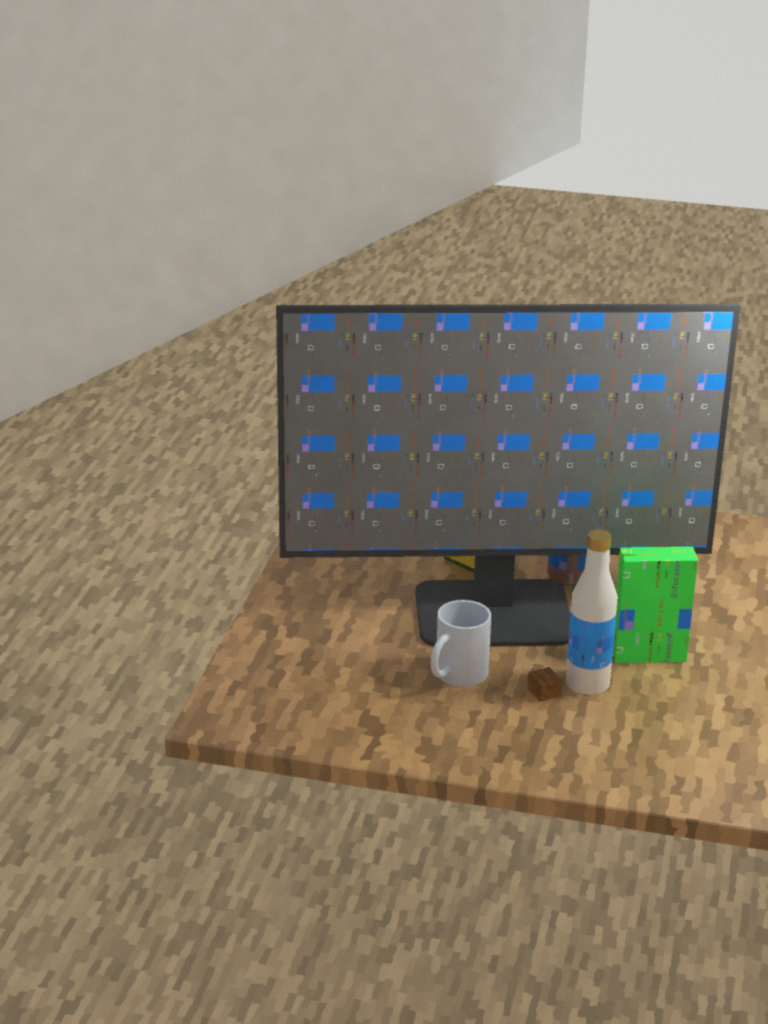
What's the range from the camera to the point at (478,600)? Round it.
Approximately 2.7m.

Find the real distance, not the image one, between the point at (347,483) and the mug at (462,643). Round it.
Estimated: 0.3m.

distance from the point at (571,522) to the point at (478,600)? Round it.
Just about 0.2m.

Straight-line distance, the box at (654,604) to the block at (544,684)? Round it.
0.2m or so.

